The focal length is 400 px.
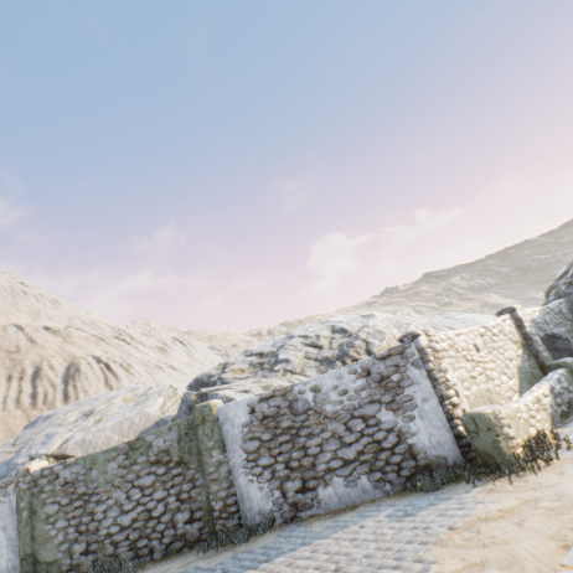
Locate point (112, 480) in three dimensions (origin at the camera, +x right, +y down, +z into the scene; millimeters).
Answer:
(-4917, 5405, 11665)

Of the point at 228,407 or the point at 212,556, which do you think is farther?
the point at 228,407

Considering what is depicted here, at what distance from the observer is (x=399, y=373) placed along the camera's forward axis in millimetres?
10038

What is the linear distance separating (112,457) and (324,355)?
32.2 feet

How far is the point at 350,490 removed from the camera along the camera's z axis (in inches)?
391

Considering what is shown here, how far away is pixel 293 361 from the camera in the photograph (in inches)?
731

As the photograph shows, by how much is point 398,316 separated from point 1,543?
20598 mm

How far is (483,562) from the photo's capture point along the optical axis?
18.3 ft

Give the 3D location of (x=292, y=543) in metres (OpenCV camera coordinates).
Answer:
(0.10, 5.16, 8.63)

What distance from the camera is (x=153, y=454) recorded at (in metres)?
11.5

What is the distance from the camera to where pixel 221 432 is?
10984mm

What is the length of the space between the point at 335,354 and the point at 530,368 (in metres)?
7.63

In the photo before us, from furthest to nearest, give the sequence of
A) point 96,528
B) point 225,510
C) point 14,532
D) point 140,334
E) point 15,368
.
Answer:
point 140,334 > point 15,368 > point 14,532 > point 96,528 > point 225,510

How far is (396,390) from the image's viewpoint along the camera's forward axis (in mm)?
10012

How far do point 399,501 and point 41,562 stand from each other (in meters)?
10.2

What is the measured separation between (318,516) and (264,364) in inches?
391

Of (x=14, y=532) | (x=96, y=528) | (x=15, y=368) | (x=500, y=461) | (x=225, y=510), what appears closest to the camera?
(x=500, y=461)

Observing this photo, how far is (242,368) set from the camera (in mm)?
20379

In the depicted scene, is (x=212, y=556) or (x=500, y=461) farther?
(x=212, y=556)

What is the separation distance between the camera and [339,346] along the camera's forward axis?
19186mm

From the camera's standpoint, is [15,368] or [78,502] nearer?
[78,502]

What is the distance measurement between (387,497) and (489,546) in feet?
12.5

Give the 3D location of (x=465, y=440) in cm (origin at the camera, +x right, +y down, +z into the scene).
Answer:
(400, 342, 942)
